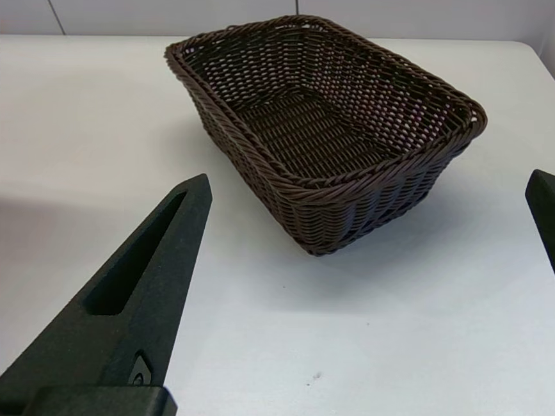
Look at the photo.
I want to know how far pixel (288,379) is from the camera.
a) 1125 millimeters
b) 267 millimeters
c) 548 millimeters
b)
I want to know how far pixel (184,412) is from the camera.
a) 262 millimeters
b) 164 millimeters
a)
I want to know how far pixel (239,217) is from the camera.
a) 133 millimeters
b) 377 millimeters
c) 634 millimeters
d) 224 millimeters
b)
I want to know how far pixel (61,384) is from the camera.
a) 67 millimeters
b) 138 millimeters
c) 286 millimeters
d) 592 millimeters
a)
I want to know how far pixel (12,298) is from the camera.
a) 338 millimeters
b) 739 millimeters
a)
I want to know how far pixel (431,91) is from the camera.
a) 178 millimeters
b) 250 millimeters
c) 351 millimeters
c)
